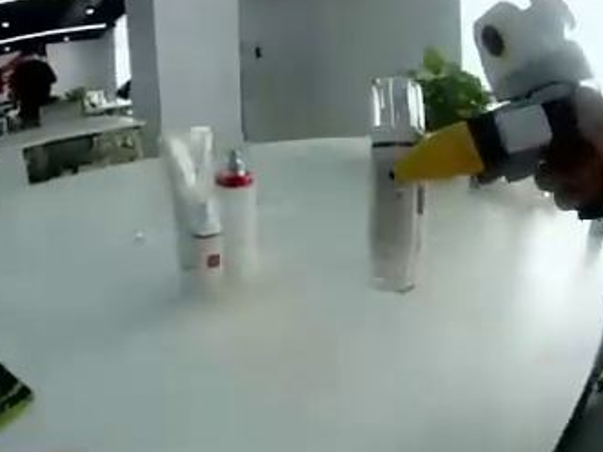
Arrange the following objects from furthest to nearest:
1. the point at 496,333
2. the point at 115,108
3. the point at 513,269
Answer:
the point at 115,108 > the point at 513,269 > the point at 496,333

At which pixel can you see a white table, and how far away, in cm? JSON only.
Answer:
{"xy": [209, 411], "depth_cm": 27.2}

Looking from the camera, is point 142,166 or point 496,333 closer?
point 496,333

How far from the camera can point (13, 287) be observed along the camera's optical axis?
408 millimetres

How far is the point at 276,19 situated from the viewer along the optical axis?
3188mm

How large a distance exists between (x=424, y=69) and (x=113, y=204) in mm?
988

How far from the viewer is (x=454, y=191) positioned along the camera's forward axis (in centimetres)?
96.1

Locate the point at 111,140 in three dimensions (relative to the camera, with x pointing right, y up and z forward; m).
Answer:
(-1.573, 0.785, 2.954)

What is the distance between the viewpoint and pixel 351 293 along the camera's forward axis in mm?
460

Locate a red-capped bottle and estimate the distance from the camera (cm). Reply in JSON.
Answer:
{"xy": [235, 215], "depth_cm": 42.9}

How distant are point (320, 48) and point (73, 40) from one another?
12.729 feet

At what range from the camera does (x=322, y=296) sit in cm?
44.8

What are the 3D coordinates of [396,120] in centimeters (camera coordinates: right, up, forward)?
(5.5, 5.9, 20.5)

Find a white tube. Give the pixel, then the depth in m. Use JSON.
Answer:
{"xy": [187, 207], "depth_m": 0.386}

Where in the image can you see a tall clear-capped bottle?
[395,207]

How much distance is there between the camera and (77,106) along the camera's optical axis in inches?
114.83

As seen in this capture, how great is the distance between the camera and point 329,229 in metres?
0.64

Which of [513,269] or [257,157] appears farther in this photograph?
[257,157]

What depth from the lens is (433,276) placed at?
0.52 metres

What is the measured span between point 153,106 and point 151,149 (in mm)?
357

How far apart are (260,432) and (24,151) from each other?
2301 mm
